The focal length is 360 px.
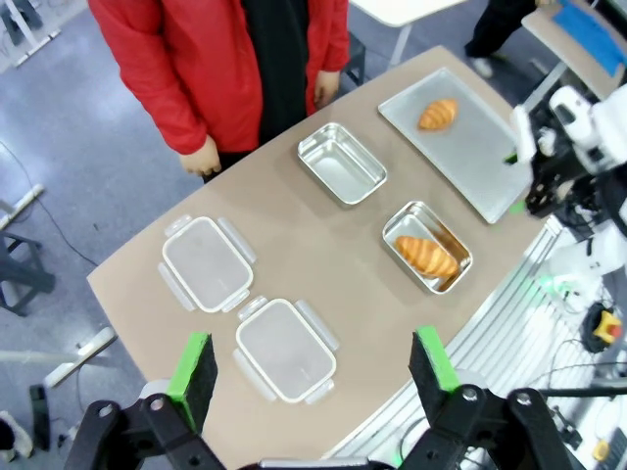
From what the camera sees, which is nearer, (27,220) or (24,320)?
(24,320)

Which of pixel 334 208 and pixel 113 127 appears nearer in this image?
pixel 334 208

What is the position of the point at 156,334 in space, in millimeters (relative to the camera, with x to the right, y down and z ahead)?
(-316, 190, 652)

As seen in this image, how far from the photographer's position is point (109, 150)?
5.678 ft

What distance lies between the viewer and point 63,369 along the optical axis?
4.354ft

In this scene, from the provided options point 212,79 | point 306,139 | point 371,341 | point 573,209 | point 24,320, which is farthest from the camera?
point 573,209

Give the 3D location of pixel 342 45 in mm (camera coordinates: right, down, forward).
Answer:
(69, -461, 753)

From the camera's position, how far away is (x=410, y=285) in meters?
0.725

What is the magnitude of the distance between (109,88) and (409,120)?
77.86 inches

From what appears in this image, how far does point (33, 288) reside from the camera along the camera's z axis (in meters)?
1.455

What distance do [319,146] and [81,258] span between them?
4.705 ft

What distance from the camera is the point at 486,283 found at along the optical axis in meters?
0.740

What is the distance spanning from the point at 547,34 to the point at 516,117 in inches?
60.16

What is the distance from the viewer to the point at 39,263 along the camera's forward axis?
4.814ft

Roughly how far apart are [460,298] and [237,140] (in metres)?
0.611

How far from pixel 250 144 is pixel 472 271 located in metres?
0.594

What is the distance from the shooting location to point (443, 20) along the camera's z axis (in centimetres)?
233.2

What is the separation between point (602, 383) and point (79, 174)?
2.523 metres

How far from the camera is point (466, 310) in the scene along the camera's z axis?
2.352 ft

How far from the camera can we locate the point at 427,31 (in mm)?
2253

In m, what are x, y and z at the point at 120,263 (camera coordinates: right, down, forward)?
(-0.417, 0.051, 0.689)

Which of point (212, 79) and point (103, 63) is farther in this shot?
point (103, 63)

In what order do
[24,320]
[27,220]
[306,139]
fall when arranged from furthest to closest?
[27,220] > [24,320] > [306,139]
